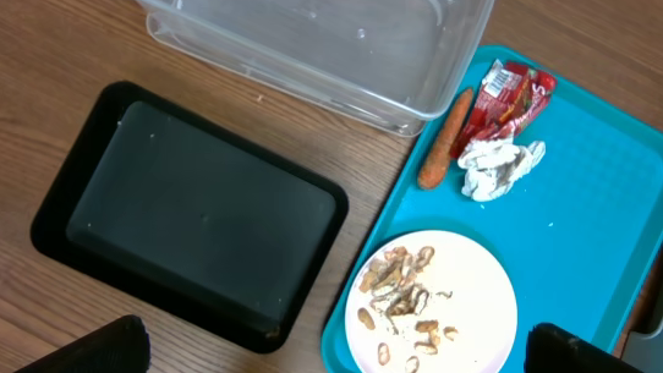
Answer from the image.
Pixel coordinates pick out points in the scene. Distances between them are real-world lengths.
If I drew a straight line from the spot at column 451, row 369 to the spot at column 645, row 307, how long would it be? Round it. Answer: Looks like 25 centimeters.
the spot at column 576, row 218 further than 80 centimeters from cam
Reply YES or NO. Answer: NO.
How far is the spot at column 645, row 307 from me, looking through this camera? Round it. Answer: Its depth is about 45 centimeters.
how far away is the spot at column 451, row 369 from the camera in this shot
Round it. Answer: 43 centimeters.
